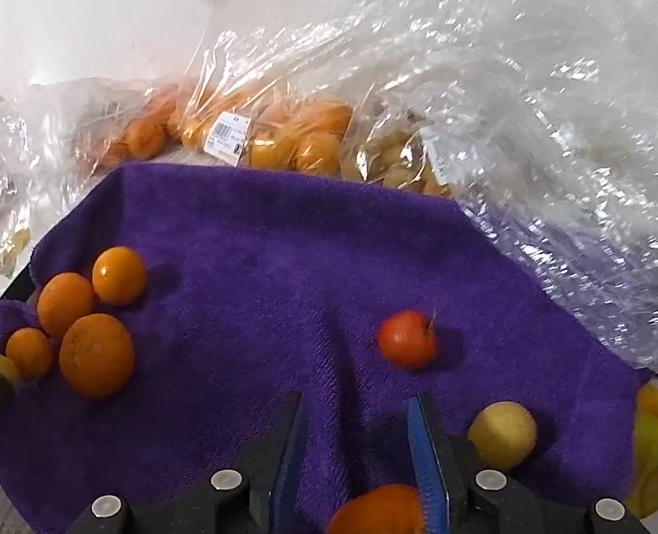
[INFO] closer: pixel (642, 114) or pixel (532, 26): pixel (642, 114)
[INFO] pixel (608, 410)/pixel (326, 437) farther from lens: pixel (326, 437)
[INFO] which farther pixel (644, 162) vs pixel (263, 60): pixel (263, 60)
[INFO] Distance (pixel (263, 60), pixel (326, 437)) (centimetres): 28.2
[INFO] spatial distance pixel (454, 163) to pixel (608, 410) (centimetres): 13.5
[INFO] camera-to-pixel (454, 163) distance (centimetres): 18.9
